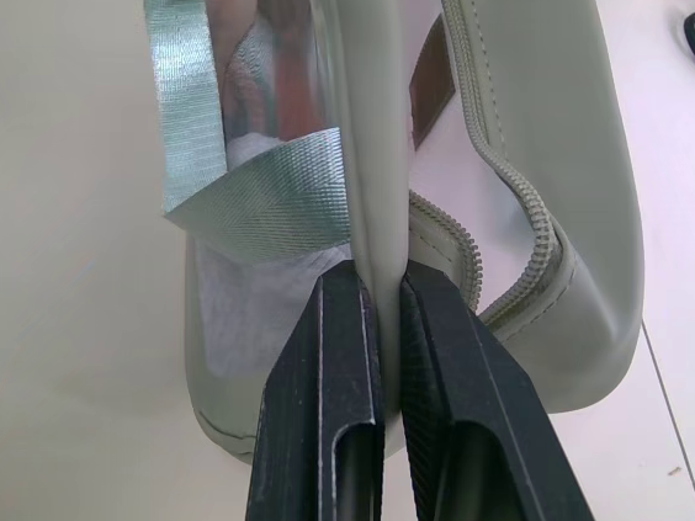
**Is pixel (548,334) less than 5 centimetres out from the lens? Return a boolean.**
False

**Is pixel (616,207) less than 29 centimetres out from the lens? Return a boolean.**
True

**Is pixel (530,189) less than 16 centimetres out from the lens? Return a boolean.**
True

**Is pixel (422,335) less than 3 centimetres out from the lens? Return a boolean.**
False

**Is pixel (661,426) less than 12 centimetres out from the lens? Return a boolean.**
False

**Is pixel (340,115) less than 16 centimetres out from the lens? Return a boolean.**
True

